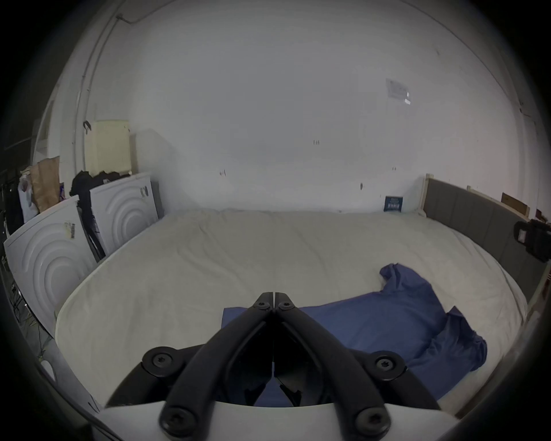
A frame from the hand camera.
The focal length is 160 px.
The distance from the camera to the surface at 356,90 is 78.5 centimeters.
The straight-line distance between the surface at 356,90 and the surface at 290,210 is 99.3 centimeters.
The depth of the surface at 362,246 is 62.2 centimeters.
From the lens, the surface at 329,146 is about 96.2 centimeters away.
